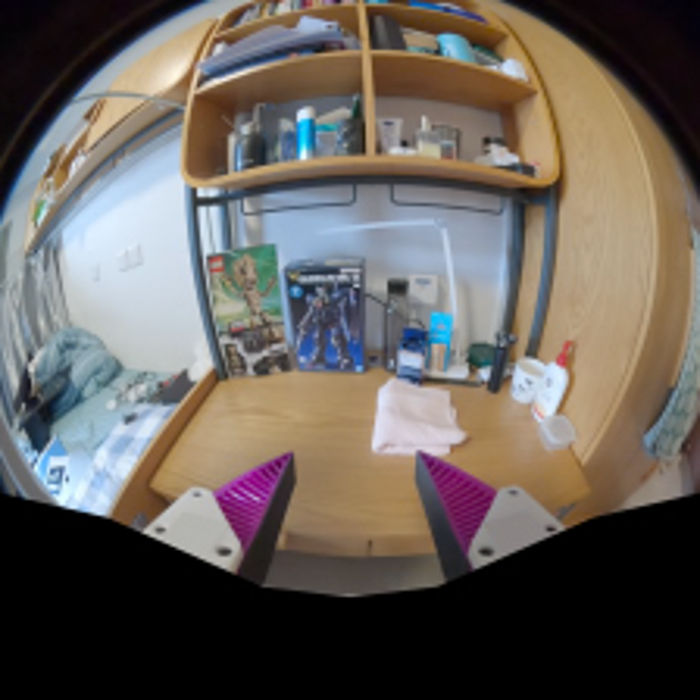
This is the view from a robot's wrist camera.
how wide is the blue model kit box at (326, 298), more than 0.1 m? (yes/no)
Yes.

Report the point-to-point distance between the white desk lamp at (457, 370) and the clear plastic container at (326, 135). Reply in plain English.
Looks like 0.680 m.

